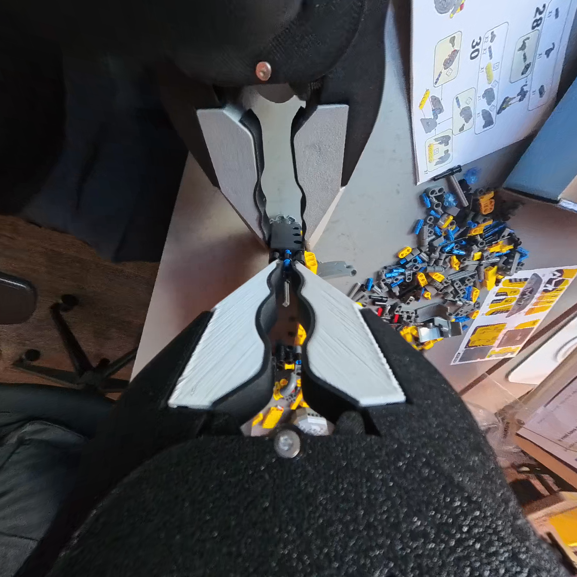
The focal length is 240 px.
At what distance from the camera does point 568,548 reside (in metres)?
3.224

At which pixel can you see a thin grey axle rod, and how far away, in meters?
(285, 291), 0.142 meters

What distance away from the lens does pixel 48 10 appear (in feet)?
0.115

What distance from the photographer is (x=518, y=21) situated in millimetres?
180

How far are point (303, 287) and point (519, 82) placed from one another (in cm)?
27.3

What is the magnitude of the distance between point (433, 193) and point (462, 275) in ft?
0.429

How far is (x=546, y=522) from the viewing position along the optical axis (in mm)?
1347

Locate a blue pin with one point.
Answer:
(287, 263)

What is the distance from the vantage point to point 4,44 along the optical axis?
7.11 inches

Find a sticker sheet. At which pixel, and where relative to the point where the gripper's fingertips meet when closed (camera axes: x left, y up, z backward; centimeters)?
[515, 312], offset (-35.1, -5.1, -22.1)

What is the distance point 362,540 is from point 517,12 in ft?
1.046

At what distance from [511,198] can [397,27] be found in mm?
206

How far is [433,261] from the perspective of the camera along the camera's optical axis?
11.35 inches

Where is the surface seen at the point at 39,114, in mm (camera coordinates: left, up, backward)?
(233, 162, -226)

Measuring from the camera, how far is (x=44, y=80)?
0.213m

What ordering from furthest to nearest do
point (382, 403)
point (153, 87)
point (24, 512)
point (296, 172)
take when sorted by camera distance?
point (24, 512), point (153, 87), point (296, 172), point (382, 403)

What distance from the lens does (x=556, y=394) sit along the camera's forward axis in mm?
378

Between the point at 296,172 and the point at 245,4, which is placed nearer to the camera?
the point at 245,4

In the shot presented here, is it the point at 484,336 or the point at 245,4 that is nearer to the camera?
the point at 245,4

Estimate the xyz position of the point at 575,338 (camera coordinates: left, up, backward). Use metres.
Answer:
(-0.505, -0.088, -0.427)

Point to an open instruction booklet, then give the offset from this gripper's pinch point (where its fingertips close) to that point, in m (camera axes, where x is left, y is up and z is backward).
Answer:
(480, 78), offset (-0.158, 0.159, -0.046)
